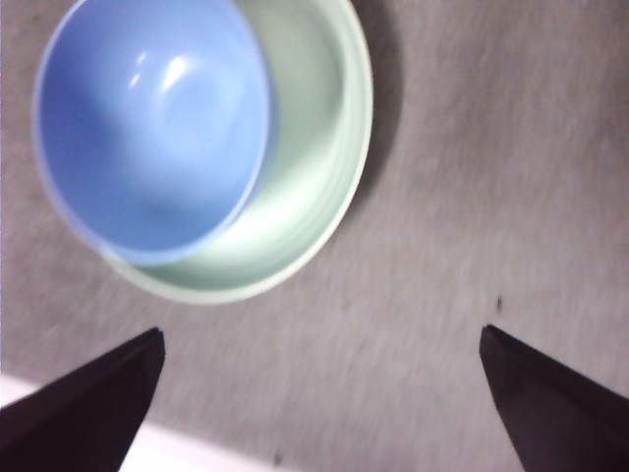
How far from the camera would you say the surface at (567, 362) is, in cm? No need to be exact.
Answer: 22 cm.
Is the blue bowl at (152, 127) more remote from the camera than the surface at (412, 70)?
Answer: Yes.
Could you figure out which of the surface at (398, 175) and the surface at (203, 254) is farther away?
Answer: The surface at (203, 254).
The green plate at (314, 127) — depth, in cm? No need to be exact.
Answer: 25 cm.
